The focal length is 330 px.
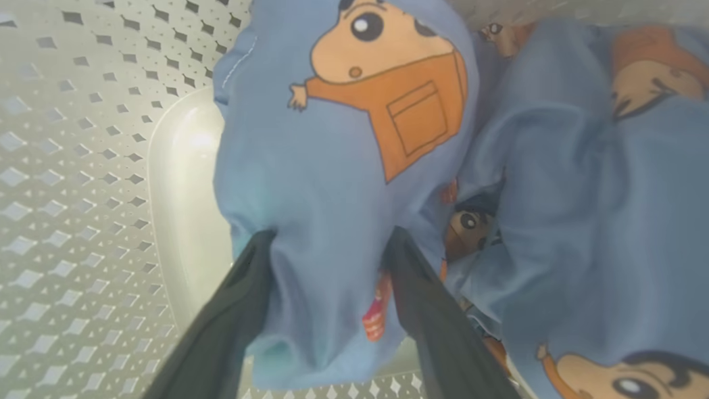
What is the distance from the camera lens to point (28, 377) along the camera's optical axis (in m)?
0.11

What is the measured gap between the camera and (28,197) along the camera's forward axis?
0.374ft

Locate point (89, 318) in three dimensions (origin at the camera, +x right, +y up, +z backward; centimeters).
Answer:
(-11.5, -5.2, -13.9)

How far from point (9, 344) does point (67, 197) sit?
0.182ft

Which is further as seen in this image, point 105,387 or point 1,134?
point 105,387

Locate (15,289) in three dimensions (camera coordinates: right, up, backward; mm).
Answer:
(-121, -33, -112)

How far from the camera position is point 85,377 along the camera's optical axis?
0.438 ft

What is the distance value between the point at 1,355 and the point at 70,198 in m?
0.06

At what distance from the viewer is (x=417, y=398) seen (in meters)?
0.19

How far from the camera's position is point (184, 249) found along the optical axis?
0.581 ft

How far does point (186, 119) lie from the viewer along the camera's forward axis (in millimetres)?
159

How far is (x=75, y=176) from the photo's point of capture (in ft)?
0.42

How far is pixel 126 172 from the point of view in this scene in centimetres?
15.2

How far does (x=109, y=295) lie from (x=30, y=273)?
0.04 meters

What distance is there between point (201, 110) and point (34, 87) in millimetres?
68

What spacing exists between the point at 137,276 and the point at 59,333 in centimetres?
4.2

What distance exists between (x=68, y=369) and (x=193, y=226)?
0.08 meters

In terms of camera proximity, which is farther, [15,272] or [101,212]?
[101,212]

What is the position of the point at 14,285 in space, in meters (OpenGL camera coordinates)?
(-0.122, -0.031, -0.111)

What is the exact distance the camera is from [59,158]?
0.396 ft

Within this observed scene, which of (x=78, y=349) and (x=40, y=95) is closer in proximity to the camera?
(x=40, y=95)
